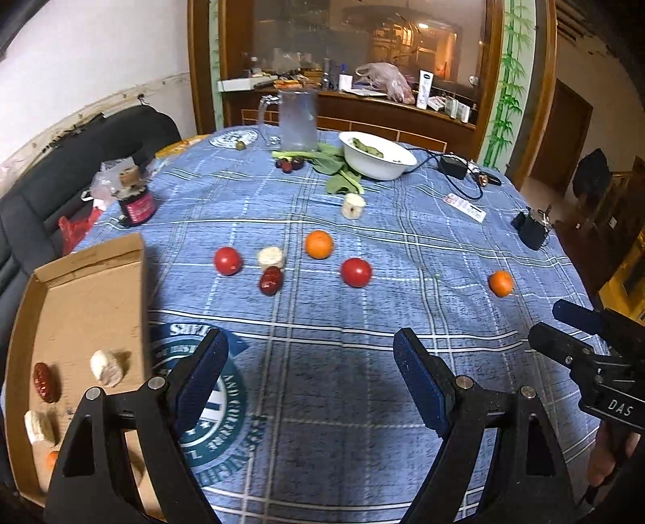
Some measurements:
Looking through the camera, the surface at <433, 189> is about forty-two centimetres away.
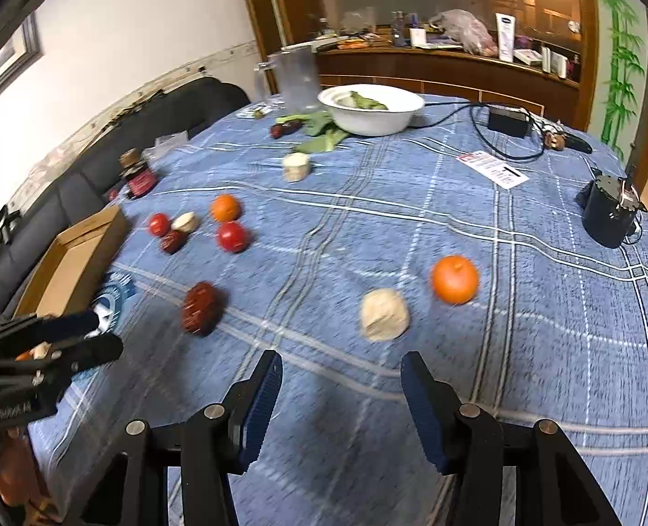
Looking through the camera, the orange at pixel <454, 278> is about seventeen centimetres away.
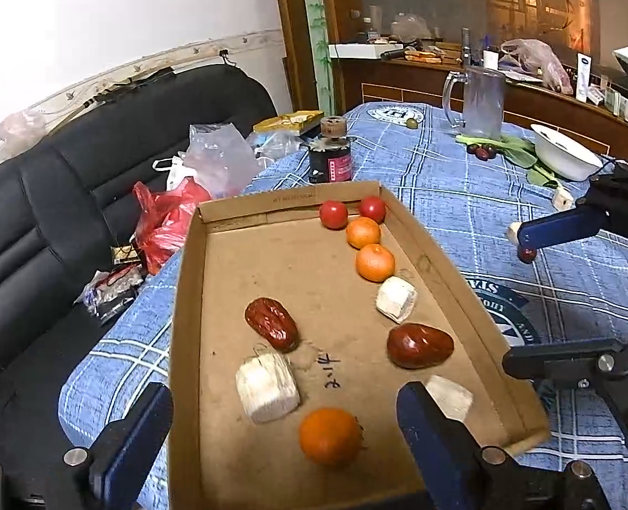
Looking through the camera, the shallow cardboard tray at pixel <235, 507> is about fourteen centimetres away.
